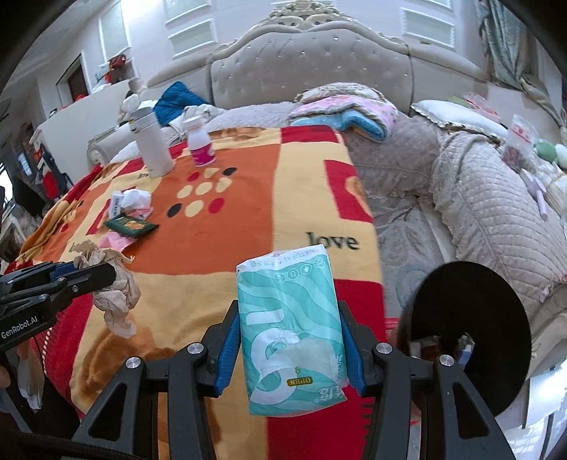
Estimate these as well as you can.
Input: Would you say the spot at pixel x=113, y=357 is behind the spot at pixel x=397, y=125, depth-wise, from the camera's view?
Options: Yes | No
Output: No
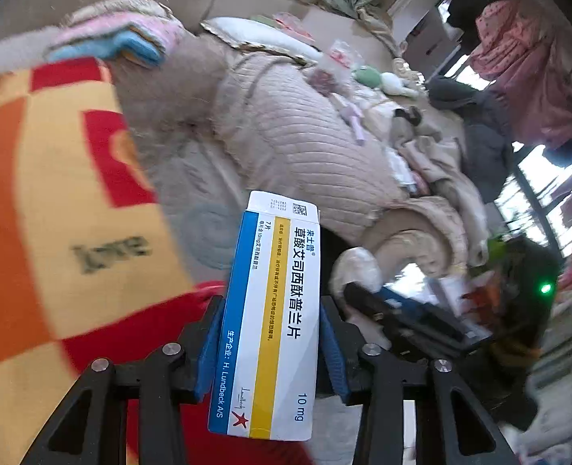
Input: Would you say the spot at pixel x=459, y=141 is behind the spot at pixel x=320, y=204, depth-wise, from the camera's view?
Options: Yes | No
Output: Yes
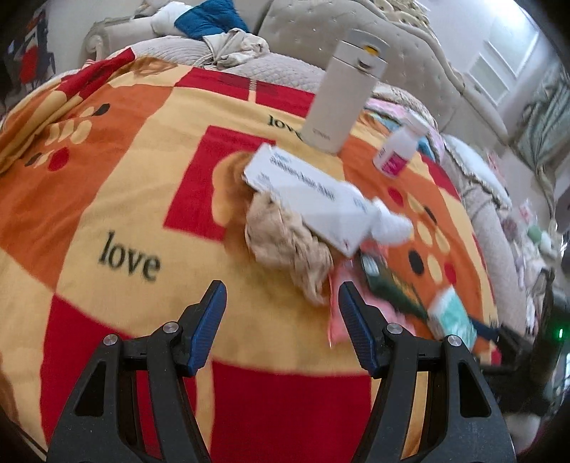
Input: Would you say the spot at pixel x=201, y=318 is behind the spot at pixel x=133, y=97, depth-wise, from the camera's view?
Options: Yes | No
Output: No
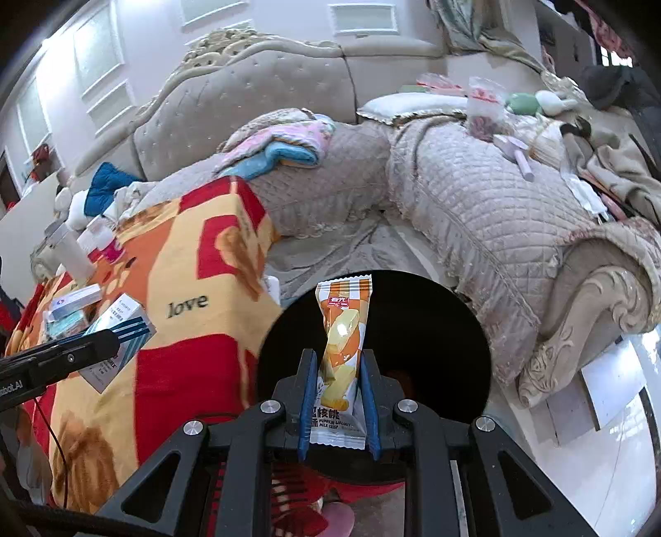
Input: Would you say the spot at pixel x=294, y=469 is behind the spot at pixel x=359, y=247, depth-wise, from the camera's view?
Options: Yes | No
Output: No
